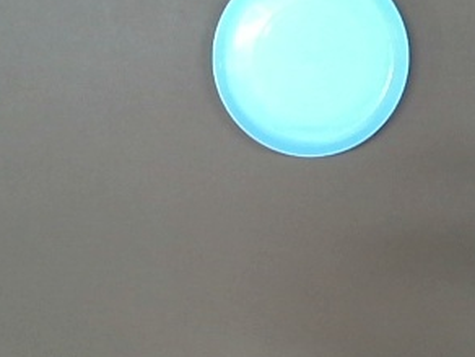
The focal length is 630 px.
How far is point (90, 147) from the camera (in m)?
0.64
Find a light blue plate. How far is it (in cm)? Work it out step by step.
Position in the image: (309, 59)
Edges: (213, 57), (409, 57)
Size in pixels = 409 - 213 = 196 px
True size ≈ 18.5 cm
Depth = focal length * true size / size in pixels = 630 * 18.5 / 196 = 59.5 cm
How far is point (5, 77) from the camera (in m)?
0.63
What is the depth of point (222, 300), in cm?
65.5
